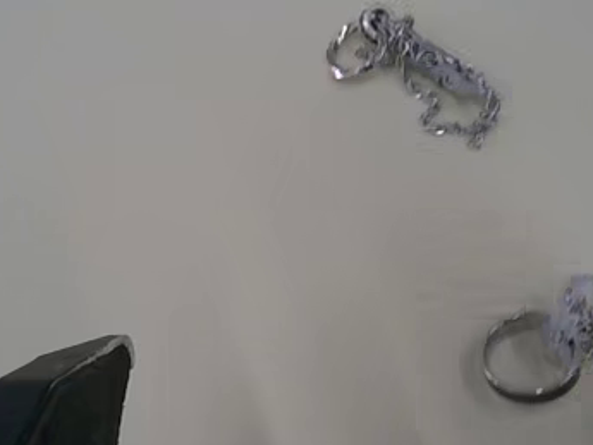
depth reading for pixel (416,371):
15.5 cm
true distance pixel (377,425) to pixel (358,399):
0.7 cm
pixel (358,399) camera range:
15.3 cm
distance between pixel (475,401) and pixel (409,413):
1.5 cm
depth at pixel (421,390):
15.2 cm
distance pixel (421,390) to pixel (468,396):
1.0 cm
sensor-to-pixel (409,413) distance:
15.0 cm
